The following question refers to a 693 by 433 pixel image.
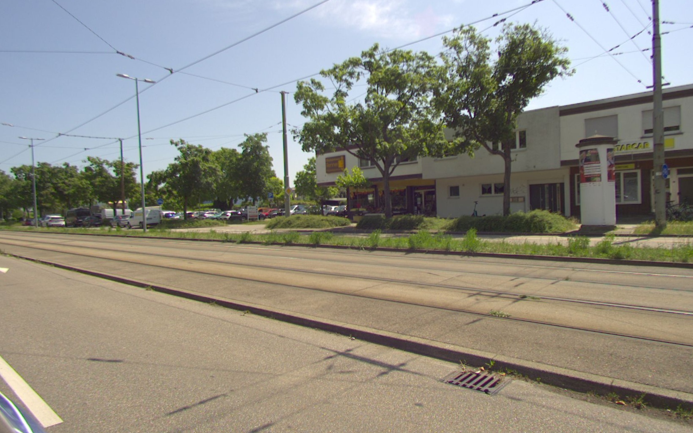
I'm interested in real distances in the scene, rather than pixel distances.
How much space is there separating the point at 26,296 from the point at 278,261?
18.9ft

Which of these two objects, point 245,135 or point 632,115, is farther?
point 245,135

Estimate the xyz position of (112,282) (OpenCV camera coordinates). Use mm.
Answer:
(-5564, 1536, 10273)

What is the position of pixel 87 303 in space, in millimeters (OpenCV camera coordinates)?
(-4653, 1532, 7781)

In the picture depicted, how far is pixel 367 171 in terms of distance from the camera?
36375 mm

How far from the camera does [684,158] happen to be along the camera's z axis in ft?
76.0

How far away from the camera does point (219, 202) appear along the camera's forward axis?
264 ft

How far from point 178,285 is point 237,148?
131 feet

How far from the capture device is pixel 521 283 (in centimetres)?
737

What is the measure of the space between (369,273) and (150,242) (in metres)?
17.6

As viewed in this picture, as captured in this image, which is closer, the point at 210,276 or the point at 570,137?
the point at 210,276

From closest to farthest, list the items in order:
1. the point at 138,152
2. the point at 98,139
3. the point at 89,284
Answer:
the point at 89,284
the point at 98,139
the point at 138,152

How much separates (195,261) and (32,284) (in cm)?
415

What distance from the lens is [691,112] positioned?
70.0 feet

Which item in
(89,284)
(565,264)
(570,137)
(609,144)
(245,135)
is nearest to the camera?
(565,264)

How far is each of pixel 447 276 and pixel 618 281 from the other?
300cm

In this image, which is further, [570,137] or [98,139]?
[570,137]

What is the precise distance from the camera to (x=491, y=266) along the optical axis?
378 inches

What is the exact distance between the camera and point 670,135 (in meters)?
22.0

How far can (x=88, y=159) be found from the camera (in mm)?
59751

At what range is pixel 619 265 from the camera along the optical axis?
8.85 meters

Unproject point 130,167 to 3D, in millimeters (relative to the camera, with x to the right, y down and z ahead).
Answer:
(-30681, -6766, 61124)

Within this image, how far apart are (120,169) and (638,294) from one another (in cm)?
6422
